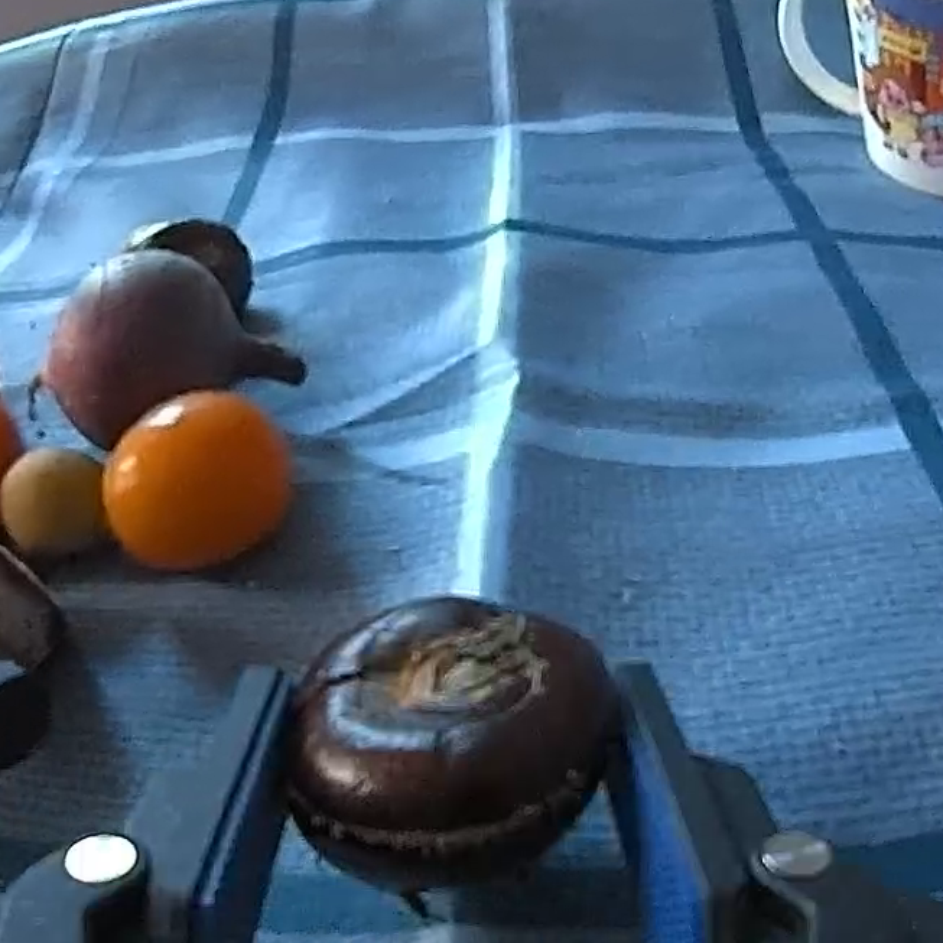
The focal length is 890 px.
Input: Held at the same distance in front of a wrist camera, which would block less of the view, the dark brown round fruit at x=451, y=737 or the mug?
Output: the dark brown round fruit
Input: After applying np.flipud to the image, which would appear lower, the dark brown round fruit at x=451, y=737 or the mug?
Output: the mug
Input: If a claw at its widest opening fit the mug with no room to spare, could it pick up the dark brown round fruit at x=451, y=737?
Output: yes
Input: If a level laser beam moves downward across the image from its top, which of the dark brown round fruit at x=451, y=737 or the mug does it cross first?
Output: the mug
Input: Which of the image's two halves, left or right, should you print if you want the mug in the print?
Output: right
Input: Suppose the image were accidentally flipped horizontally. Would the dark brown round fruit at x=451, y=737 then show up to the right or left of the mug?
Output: right
